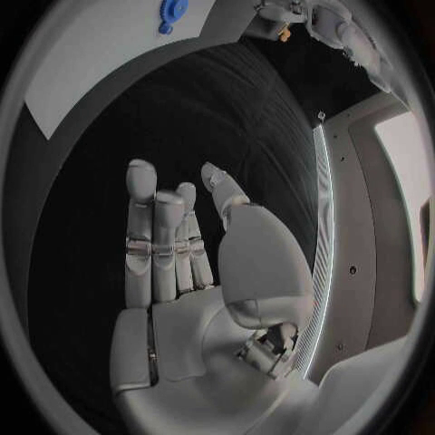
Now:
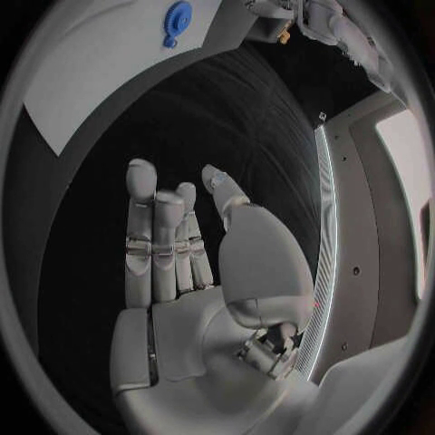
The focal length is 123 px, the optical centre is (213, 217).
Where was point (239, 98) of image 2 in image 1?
[238, 94]
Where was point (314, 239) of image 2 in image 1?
[311, 239]
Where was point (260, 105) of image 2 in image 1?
[259, 102]
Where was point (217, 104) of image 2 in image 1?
[215, 99]
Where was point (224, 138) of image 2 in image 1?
[222, 133]
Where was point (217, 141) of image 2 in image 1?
[214, 137]
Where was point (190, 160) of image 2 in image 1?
[187, 155]
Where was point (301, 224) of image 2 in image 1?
[299, 223]
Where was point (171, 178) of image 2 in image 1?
[167, 172]
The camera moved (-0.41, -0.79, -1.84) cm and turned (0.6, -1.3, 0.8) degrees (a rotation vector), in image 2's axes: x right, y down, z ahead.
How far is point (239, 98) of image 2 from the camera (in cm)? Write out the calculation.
In image 1: (238, 94)
Lens distortion: too large to triangulate
Depth by eye ≈ 87.8 cm
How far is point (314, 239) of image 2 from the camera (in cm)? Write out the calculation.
In image 1: (311, 239)
Lens distortion: too large to triangulate
Depth by eye ≈ 122.2 cm
